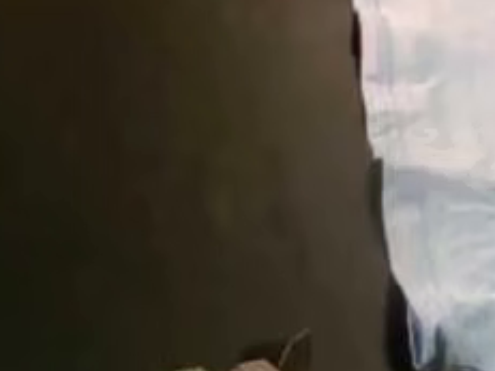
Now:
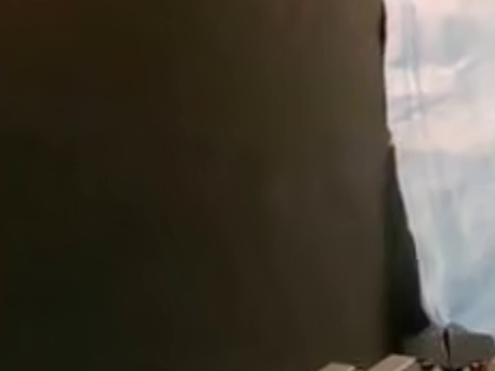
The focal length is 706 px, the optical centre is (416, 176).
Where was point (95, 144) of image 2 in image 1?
[38, 142]
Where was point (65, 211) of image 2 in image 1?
[3, 210]
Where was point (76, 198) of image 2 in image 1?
[15, 197]
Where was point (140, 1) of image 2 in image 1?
out of view
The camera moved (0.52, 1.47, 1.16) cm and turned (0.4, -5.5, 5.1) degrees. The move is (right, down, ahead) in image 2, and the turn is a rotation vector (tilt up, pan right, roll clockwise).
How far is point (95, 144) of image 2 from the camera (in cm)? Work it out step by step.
Same point in image 1: (38, 142)
Lens distortion: small
With the camera's turn undone = (38, 142) rotated by (-0.4, 5.5, -5.1) degrees = (120, 178)
Shift in y = 178 − 144 = 34 px
Pixels from centre = 178 − 176 = 2 px
Depth = (focal length × move down − pixels from centre × move ahead) ÷ shift = (706 × 1.47 − 2 × 1.16) ÷ 34 = (1037.82 − 2.32) ÷ 34 = 1035.5 ÷ 34 = 30.5 cm
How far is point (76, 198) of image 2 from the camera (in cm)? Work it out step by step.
Same point in image 1: (15, 197)
Lens distortion: small
With the camera's turn undone = (15, 197) rotated by (-0.4, 5.5, -5.1) degrees = (103, 232)
Shift in y = 232 − 198 = 34 px
Pixels from centre = 232 − 176 = 56 px
Depth = (focal length × move down − pixels from centre × move ahead) ÷ shift = (706 × 1.47 − 56 × 1.16) ÷ 34 = (1037.82 − 64.96) ÷ 34 = 972.86 ÷ 34 = 28.6 cm
